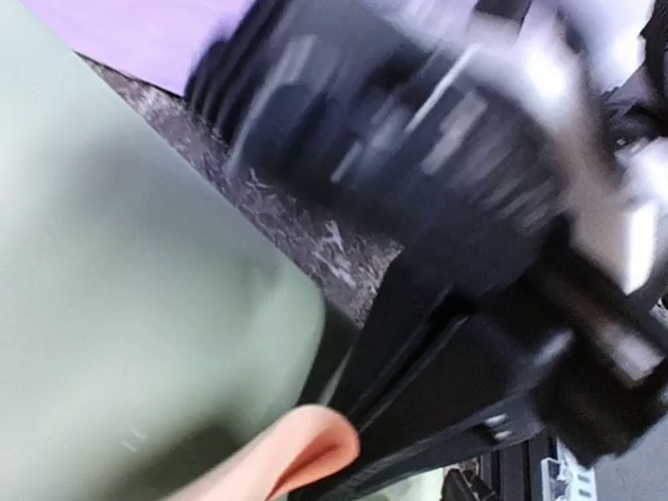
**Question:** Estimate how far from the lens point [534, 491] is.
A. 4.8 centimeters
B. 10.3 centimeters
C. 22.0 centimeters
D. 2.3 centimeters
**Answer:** C. 22.0 centimeters

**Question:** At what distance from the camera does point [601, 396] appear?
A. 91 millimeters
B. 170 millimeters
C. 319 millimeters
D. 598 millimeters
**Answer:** A. 91 millimeters

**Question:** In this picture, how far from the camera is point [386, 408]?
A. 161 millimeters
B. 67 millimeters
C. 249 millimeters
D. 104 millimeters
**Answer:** D. 104 millimeters

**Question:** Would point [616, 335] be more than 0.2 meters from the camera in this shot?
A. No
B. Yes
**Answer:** A. No

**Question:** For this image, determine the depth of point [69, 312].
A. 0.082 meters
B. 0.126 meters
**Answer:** B. 0.126 meters

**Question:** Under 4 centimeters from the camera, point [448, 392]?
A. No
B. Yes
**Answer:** A. No

